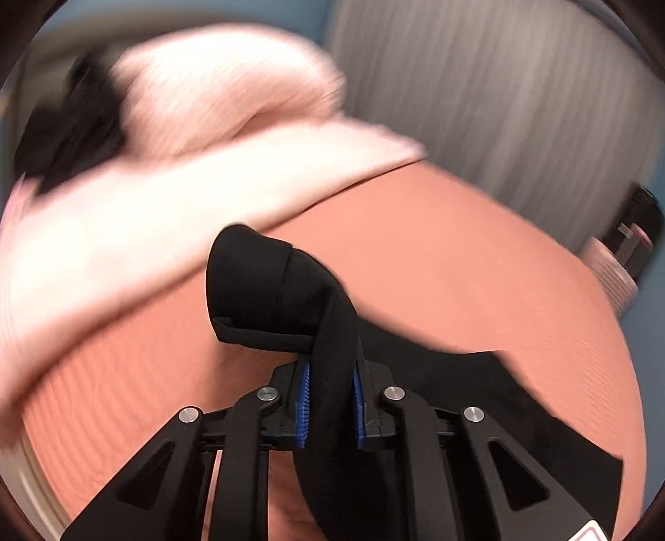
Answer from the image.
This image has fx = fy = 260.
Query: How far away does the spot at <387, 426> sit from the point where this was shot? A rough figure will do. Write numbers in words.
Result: Seven centimetres.
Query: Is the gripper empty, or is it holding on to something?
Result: The gripper is closed on a piece of black fabric.
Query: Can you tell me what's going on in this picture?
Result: A black two-jawed gripper is pinching a piece of black fabric above a bed with salmon-pink bedding, with a pale pink blanket, a fluffy pillow and another dark bundle farther back.
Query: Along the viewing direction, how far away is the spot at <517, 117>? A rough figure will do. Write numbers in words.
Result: One hundred five centimetres.
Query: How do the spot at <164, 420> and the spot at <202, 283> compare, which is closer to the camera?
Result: The spot at <164, 420>.
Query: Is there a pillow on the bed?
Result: Yes, a fluffy pale pink pillow is on the bed.
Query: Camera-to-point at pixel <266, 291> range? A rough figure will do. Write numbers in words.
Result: Thirteen centimetres.
